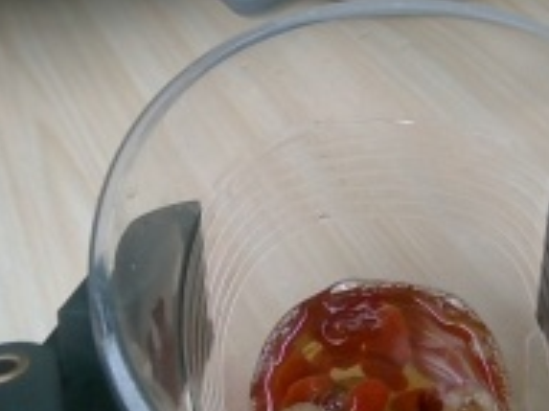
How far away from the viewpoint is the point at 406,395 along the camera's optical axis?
0.094 meters

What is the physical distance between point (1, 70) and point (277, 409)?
0.223m

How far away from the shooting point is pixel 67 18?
0.919ft

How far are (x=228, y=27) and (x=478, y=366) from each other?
204 millimetres

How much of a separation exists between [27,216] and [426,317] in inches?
6.32

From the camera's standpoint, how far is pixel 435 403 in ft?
0.304

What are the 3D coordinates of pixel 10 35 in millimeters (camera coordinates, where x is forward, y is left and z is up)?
(278, 114, 74)

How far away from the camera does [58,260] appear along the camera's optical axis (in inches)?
8.13

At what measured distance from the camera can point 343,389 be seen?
0.096 metres

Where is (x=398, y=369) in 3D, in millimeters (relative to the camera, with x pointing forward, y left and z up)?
(98, -20, -26)

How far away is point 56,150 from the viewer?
0.235m

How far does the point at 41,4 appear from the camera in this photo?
0.948 feet

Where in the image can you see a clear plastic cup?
(415, 191)

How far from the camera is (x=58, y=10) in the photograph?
11.21 inches

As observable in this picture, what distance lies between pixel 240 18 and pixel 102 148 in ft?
0.271
